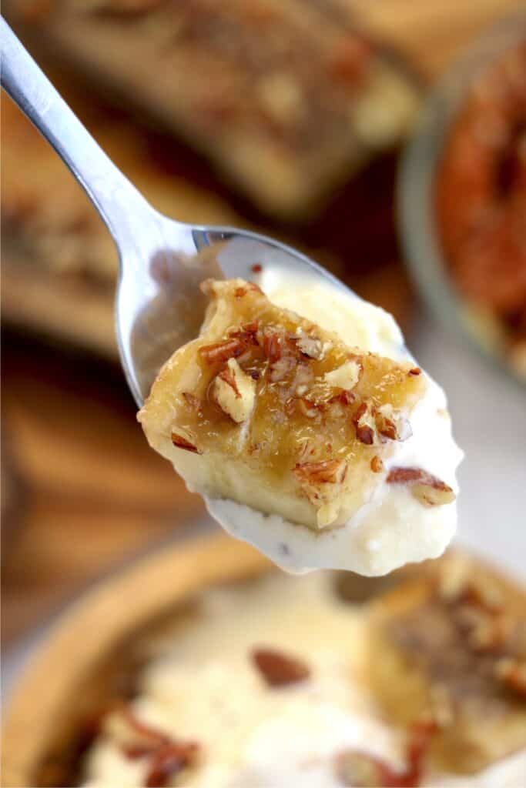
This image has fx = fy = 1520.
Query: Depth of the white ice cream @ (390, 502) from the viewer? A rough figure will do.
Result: In camera coordinates, the white ice cream @ (390, 502) has a depth of 195 mm.
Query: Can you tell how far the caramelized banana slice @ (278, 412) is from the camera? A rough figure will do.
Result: The camera is separated from the caramelized banana slice @ (278, 412) by 189 mm.
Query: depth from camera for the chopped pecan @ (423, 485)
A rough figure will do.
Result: Along the camera's viewing axis, the chopped pecan @ (423, 485) is 194 mm out.
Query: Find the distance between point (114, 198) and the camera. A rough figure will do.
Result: Measured from the camera, point (114, 198) is 206 mm away.
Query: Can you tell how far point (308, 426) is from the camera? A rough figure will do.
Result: The camera depth at point (308, 426) is 188 mm.
